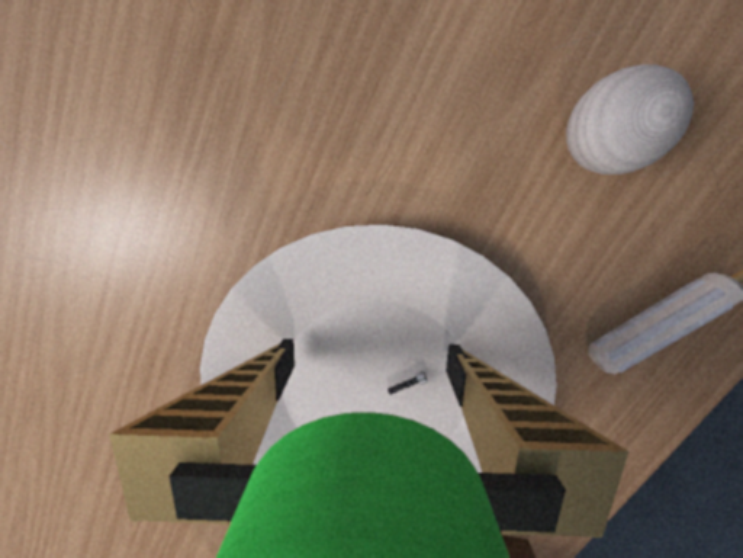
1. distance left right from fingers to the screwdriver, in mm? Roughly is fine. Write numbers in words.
One hundred fifty-eight millimetres right
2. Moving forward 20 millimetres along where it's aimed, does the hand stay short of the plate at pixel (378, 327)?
Nope
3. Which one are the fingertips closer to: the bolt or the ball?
The bolt
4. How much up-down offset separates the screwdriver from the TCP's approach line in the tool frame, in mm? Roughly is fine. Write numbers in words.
Twenty-six millimetres up
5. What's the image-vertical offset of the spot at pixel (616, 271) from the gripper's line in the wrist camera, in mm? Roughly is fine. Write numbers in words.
Forty-nine millimetres up
